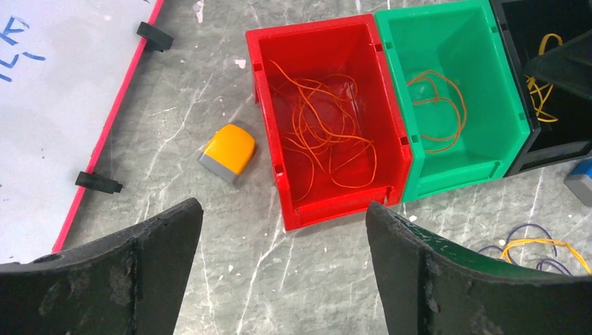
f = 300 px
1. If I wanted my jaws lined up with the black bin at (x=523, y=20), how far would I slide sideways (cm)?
25.5 cm right
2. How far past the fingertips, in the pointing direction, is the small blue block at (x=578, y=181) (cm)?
about 13.3 cm
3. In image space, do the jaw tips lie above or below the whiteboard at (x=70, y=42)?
below
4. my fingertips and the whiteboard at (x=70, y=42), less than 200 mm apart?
no
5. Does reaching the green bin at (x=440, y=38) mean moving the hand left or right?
right
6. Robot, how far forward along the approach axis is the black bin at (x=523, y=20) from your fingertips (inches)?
about 10.1 in
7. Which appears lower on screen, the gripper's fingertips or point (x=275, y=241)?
point (x=275, y=241)
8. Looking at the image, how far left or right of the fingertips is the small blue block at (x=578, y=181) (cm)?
33.8 cm right
